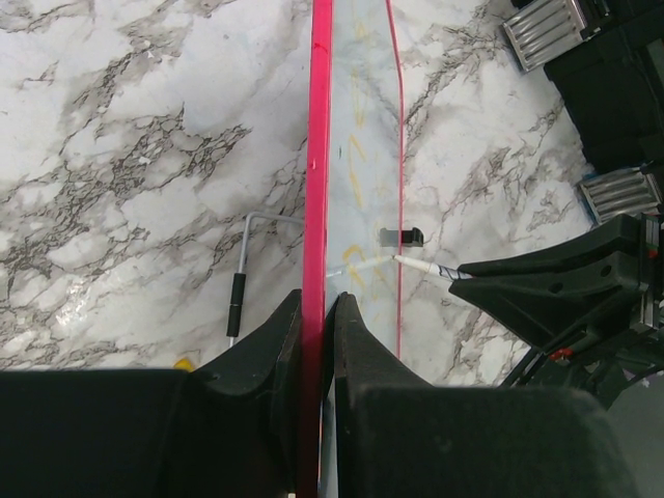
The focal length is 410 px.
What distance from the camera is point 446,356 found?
0.432 metres

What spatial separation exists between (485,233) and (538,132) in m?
0.159

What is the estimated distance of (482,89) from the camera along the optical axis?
0.466m

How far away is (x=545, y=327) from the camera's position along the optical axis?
288 millimetres

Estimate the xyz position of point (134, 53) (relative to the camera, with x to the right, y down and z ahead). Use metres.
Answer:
(-0.159, -0.159, 0.319)

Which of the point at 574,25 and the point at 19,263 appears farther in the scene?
the point at 574,25

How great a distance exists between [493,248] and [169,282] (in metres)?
0.345

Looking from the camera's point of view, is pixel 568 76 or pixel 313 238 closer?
pixel 313 238

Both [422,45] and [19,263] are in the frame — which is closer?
[19,263]

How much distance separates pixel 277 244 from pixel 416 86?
228 mm

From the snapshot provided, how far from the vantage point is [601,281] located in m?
0.232

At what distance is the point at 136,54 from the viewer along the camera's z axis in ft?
1.050

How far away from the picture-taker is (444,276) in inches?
12.55

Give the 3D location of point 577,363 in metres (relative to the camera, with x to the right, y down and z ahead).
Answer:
(0.170, 0.077, 0.282)

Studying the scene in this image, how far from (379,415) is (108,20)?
15.04 inches

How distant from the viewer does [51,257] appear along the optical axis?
293 millimetres

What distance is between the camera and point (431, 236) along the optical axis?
42.9cm
